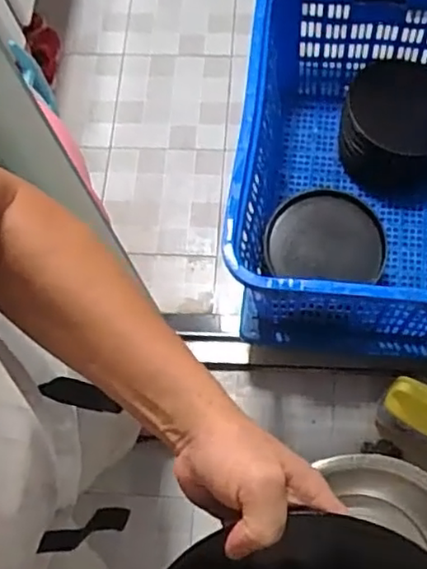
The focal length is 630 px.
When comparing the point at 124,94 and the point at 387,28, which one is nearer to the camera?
the point at 387,28

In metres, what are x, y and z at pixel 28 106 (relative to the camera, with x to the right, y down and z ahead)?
(-0.169, -0.164, 0.603)

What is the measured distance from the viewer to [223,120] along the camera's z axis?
5.250 ft

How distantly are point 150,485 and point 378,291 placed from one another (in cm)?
73.8

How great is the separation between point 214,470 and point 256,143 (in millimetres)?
780

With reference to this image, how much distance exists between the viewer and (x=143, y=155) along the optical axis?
1.607 metres

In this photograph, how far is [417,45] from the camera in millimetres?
1268

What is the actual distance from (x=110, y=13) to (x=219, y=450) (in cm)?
157.2

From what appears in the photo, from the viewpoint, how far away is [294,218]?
3.996 ft

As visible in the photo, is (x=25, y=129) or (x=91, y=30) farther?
(x=91, y=30)

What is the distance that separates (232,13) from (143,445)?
1163 mm

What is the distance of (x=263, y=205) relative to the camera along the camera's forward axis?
1.151m

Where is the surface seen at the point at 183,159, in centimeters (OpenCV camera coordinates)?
(-7.3, -31.0, 158.7)

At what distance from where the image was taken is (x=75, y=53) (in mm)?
1661

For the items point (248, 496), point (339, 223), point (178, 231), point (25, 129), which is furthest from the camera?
point (178, 231)

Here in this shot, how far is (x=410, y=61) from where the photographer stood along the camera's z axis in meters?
1.288

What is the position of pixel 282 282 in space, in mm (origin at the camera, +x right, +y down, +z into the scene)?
(106, -4, 965)

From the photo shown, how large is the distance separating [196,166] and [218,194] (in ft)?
0.328

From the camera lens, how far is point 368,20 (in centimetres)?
123.4

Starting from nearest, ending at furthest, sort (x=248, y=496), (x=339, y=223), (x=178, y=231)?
(x=248, y=496) < (x=339, y=223) < (x=178, y=231)

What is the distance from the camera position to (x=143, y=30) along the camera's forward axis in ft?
5.584

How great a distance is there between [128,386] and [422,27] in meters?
1.076

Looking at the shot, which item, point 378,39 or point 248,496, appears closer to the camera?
point 248,496
